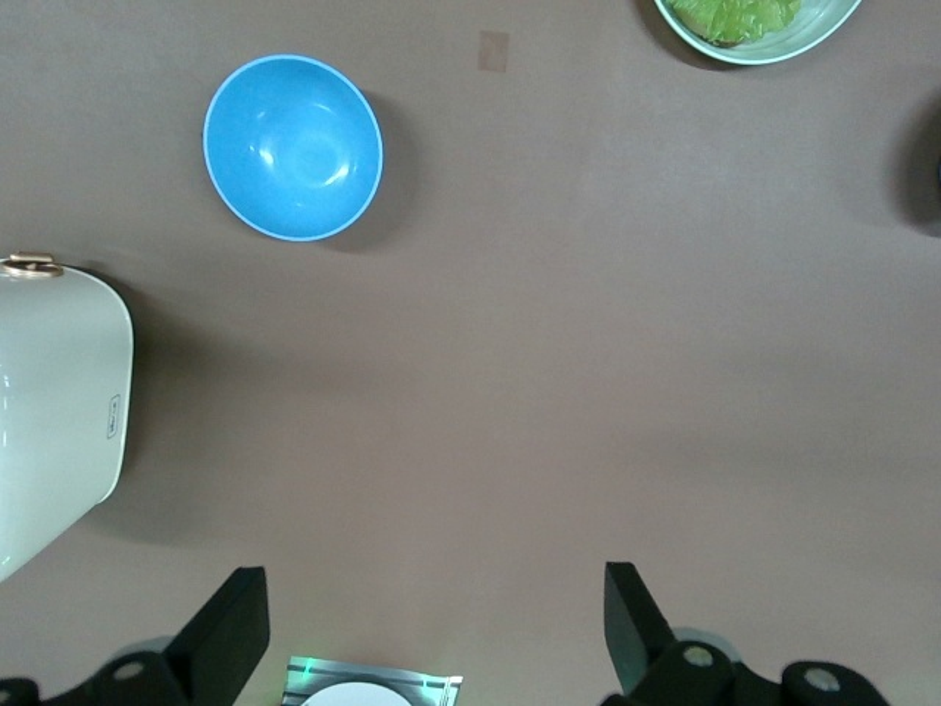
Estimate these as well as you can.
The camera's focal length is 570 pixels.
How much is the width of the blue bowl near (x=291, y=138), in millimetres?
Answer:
134 millimetres.
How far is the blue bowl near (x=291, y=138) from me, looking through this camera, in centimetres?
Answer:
46.7 centimetres.
